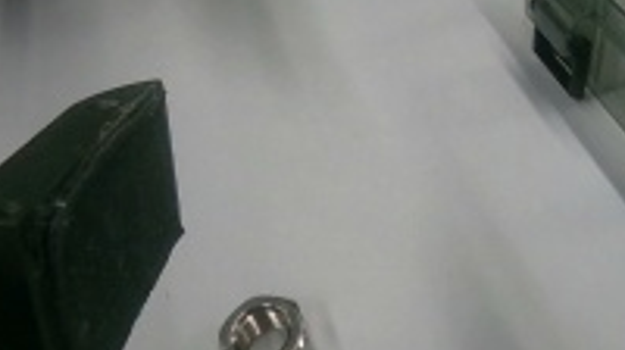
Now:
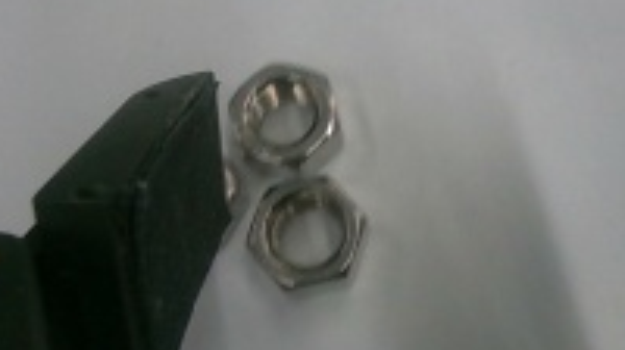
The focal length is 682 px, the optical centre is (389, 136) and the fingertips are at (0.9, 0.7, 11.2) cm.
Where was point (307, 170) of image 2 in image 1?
out of view
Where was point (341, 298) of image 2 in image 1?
out of view
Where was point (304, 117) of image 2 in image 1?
[281, 337]
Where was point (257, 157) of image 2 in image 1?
out of view
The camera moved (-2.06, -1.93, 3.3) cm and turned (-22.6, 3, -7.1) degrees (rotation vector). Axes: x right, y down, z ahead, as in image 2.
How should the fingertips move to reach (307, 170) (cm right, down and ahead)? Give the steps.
Same point in image 1: out of view, so can't triangulate
Depth ≈ 14.3 cm
Right of the camera = (x - centre x) * depth / focal length = (307 - 389) * 14.3 / 682 = -1.7 cm
Down from the camera = (y - centre y) * depth / focal length = (170 - 136) * 14.3 / 682 = 0.7 cm
From the fingertips = (right, down, depth) - fingertips = (-1.7, 0.7, 14.3) - (0.9, 0.7, 11.2) = (-2.6, 0.0, 3.1) cm
Is that point where the fingertips would close? no
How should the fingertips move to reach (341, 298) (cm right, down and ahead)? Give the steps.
Same point in image 1: out of view, so can't triangulate
Depth ≈ 13.6 cm
Right of the camera = (x - centre x) * depth / focal length = (341 - 389) * 13.6 / 682 = -1.0 cm
Down from the camera = (y - centre y) * depth / focal length = (298 - 136) * 13.6 / 682 = 3.2 cm
From the fingertips = (right, down, depth) - fingertips = (-1.0, 3.2, 13.6) - (0.9, 0.7, 11.2) = (-1.9, 2.5, 2.4) cm
Is that point where the fingertips would close? no
